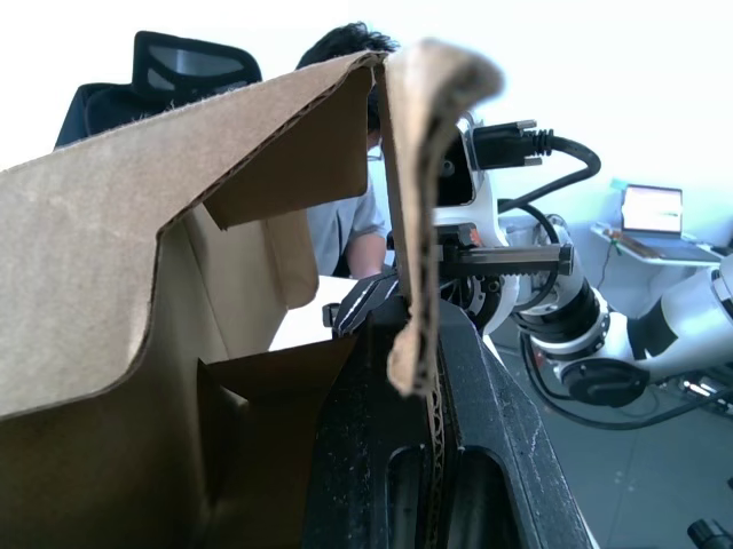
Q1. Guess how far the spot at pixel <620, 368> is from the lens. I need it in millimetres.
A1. It's roughly 341 millimetres from the lens.

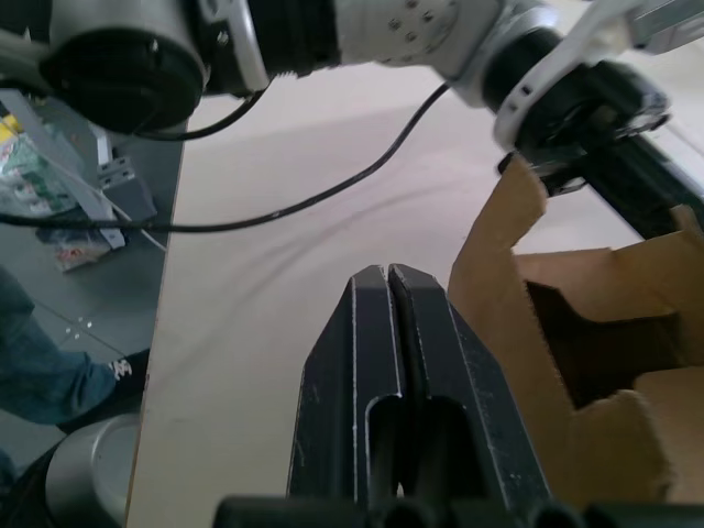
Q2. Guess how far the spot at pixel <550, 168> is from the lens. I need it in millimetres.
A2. It's roughly 194 millimetres from the lens.

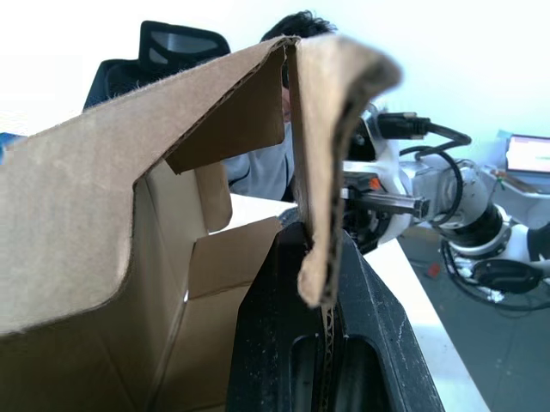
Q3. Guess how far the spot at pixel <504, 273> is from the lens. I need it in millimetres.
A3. It's roughly 368 millimetres from the lens.

